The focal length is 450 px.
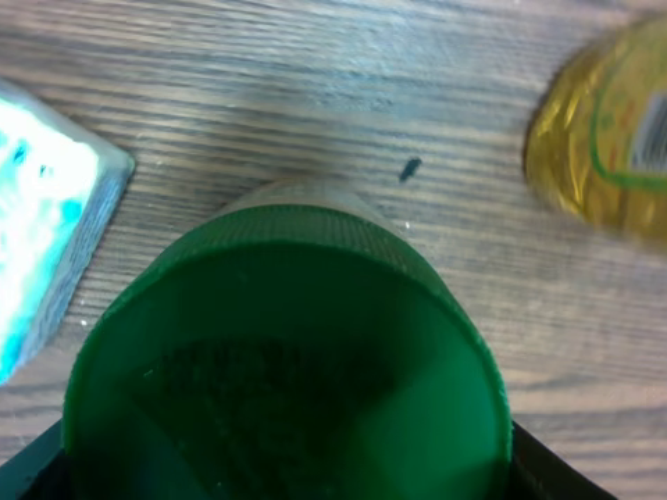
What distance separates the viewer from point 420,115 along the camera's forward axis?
5.47 inches

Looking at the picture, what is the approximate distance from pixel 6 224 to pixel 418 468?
0.369 feet

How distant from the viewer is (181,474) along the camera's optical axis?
0.063m

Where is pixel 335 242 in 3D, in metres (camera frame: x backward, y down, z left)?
(-0.060, -0.001, 0.000)

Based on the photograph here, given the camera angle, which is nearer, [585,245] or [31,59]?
[31,59]

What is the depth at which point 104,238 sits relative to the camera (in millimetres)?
139

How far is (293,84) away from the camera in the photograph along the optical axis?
0.439ft

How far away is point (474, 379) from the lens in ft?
0.214

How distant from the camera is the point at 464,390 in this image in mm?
65

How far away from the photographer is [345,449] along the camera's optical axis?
0.211 ft

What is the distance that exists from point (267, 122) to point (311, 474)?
0.334 ft

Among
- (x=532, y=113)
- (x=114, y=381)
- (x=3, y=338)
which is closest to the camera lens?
(x=114, y=381)

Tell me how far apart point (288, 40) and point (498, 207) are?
8.3 cm

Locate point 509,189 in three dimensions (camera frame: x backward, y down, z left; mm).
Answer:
(-146, -19, -55)

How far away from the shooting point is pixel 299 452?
6.3 cm

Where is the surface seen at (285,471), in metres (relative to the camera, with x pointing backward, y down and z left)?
(-0.064, 0.032, 0.007)

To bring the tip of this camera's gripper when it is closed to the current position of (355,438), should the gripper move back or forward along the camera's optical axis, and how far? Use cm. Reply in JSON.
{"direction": "back", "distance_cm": 3.0}

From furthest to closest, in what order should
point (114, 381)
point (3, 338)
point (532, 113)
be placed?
point (532, 113) > point (3, 338) > point (114, 381)

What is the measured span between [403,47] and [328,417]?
11.2cm

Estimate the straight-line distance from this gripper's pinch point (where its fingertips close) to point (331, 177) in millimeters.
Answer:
74

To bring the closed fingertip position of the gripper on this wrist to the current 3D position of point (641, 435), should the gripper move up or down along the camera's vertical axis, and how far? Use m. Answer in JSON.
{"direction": "down", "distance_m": 0.032}

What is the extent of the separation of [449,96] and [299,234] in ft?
0.320

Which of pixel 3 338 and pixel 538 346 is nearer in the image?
pixel 3 338

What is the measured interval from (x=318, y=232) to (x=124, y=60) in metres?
0.103

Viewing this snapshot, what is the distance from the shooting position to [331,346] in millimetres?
61

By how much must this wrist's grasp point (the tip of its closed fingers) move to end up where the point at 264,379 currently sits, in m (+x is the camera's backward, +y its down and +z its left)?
(0.034, -0.017, 0.002)
